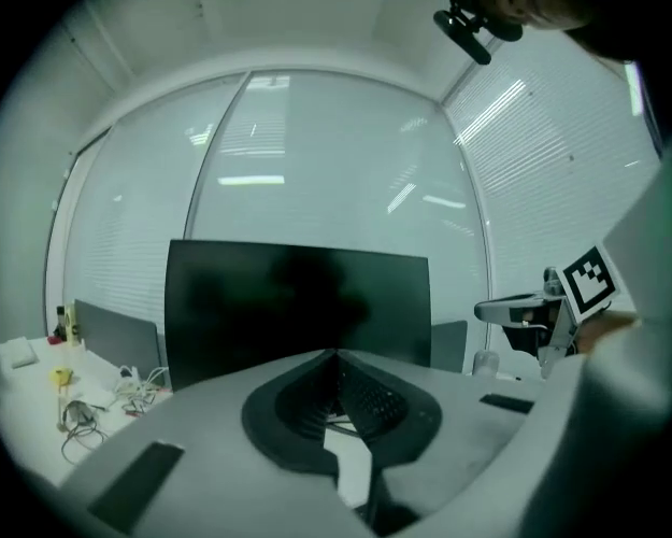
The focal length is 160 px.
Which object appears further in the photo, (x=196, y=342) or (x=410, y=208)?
(x=410, y=208)

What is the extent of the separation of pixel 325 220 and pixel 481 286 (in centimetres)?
75.8

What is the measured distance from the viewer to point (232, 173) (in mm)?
488

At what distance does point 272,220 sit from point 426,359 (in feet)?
2.059

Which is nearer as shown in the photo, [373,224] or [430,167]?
[373,224]

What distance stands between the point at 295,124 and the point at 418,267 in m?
0.741

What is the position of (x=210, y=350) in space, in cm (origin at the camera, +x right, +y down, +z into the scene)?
(-22.4, 14.4, 22.8)

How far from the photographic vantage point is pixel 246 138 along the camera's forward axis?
1.666ft

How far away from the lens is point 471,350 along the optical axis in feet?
1.866

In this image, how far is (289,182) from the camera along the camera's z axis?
518mm

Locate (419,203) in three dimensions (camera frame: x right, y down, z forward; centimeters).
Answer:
(34.1, -26.6, 59.4)

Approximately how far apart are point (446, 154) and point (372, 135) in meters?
0.439

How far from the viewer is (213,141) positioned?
48.3 centimetres

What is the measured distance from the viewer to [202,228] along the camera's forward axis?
1.496 ft

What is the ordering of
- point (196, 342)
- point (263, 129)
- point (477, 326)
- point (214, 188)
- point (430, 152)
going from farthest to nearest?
point (430, 152) > point (477, 326) > point (263, 129) > point (214, 188) > point (196, 342)

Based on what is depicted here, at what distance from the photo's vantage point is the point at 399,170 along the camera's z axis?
59.6 cm

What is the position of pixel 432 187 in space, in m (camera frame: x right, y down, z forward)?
(0.429, -0.362, 0.617)

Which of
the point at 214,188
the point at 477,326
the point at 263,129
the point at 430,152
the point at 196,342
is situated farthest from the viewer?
the point at 430,152

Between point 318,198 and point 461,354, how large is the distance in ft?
2.610

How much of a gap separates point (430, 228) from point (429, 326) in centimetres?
39.2

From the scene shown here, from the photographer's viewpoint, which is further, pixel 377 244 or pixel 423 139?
pixel 423 139

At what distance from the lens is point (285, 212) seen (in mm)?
506

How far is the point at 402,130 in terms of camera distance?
2.077 feet
